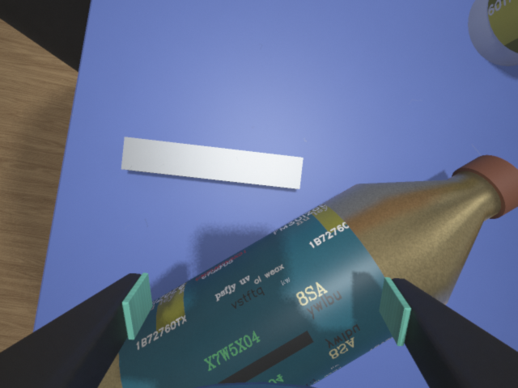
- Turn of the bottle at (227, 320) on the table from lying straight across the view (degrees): 30°
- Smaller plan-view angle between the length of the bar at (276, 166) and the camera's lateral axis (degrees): 6°
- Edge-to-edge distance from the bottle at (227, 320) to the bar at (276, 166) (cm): 1.6 cm
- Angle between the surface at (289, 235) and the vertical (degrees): 21°
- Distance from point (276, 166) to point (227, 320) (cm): 8.6 cm
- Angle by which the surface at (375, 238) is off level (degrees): 29°
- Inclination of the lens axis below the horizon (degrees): 87°
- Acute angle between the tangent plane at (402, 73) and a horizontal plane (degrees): 0°
